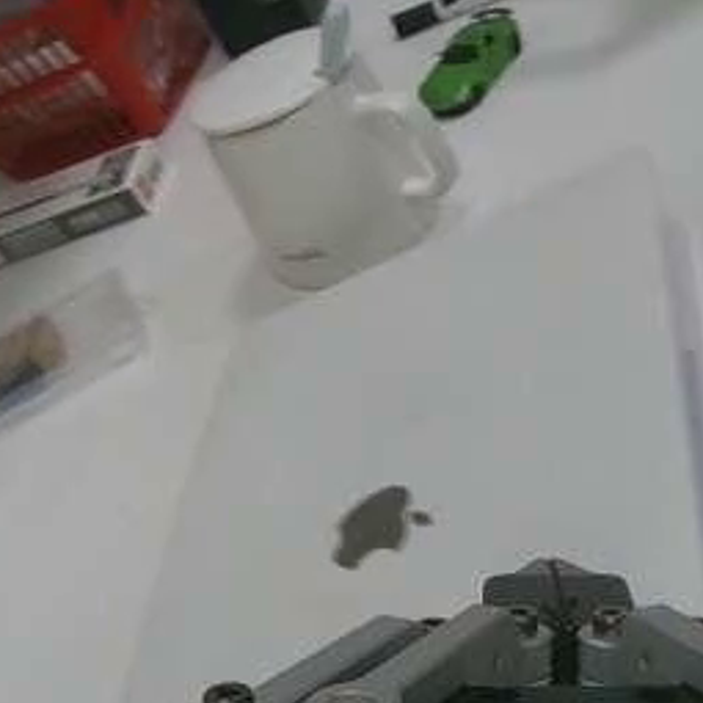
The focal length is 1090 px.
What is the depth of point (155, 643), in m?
0.383
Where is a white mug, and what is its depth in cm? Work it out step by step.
Position in the image: (337, 169)
Endpoints: (275, 39), (385, 258)
Span in pixels = sqrt((385 - 275)**2 + (258 - 39)**2) = 245 px
Physical span ~ 11.8 cm
Depth = focal length * physical span / span in pixels = 1090 * 11.8 / 245 = 52.5 cm
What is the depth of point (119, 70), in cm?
70.6
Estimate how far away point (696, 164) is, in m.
0.491
